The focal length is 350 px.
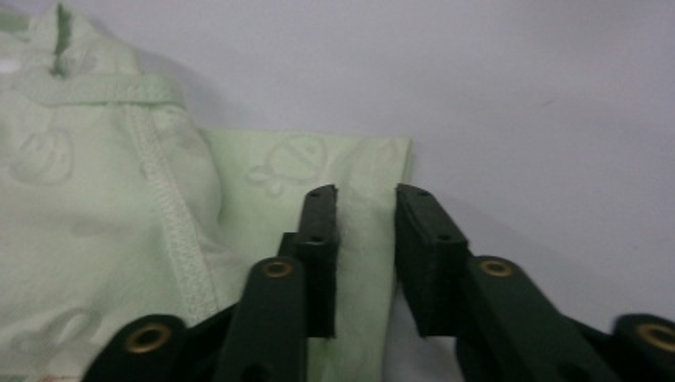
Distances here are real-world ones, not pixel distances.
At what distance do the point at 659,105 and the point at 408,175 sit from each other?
0.10m

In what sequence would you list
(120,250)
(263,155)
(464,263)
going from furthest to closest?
(263,155), (120,250), (464,263)

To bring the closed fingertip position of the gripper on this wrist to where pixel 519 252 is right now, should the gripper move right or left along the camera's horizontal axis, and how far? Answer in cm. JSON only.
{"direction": "right", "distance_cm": 4.8}

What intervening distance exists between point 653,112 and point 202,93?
0.17 metres

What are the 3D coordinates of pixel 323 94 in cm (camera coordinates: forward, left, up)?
(14.1, 0.5, 3.9)

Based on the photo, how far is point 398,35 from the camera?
0.15 meters

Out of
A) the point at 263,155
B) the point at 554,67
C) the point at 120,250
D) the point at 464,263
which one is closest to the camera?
the point at 464,263

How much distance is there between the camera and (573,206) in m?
0.11

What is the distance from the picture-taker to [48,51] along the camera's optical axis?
0.465ft

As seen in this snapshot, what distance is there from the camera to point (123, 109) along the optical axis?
11.9cm

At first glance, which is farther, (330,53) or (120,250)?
(330,53)

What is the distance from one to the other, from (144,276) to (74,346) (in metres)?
0.02

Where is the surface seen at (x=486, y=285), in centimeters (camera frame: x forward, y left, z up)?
(6.1, -2.7, -1.7)

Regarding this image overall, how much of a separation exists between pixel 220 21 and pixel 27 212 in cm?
11.4

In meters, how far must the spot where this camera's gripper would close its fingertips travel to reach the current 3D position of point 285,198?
0.03

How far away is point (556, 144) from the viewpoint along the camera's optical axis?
0.12 metres

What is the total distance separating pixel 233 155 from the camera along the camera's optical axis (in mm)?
117

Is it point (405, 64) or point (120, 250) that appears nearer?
point (120, 250)

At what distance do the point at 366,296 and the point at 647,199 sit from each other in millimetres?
102

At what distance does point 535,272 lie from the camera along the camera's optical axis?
0.10 m

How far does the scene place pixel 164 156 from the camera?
0.10 meters

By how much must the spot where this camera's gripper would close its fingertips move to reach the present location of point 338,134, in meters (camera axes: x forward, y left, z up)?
(0.014, 0.008, 0.027)

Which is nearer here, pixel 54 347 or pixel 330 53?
pixel 54 347

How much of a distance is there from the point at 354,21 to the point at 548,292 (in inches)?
5.22

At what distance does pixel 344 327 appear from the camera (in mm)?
81

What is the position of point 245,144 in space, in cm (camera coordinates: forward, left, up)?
(11.8, 3.1, 1.6)

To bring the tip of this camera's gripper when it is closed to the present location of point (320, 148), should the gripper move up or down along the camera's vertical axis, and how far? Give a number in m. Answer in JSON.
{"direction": "up", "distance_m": 0.020}
